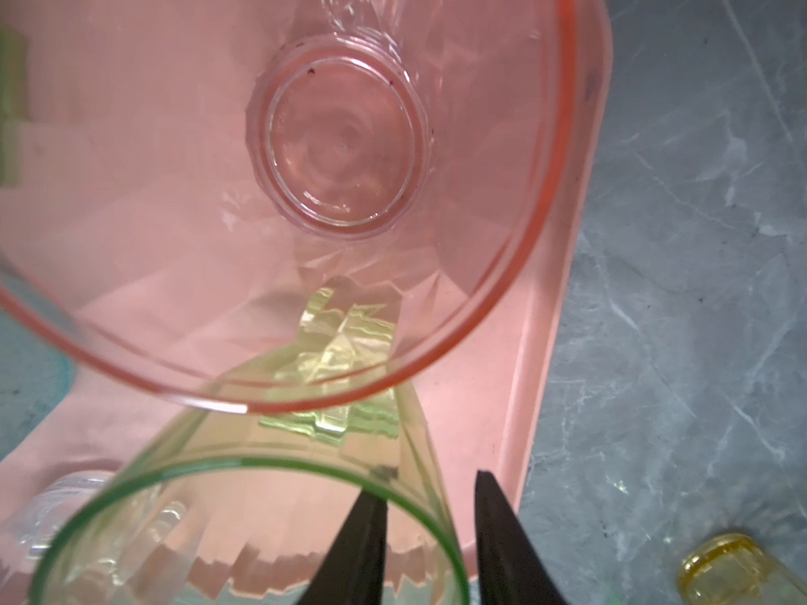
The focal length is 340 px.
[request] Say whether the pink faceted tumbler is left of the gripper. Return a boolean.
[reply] True
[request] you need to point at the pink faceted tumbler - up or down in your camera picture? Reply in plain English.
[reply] In the wrist camera frame, the gripper points at the pink faceted tumbler by going up.
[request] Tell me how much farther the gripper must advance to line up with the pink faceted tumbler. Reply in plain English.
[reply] Ignoring sideways offset, the pink faceted tumbler is ahead of the fingertips along the tool axis by 67mm.
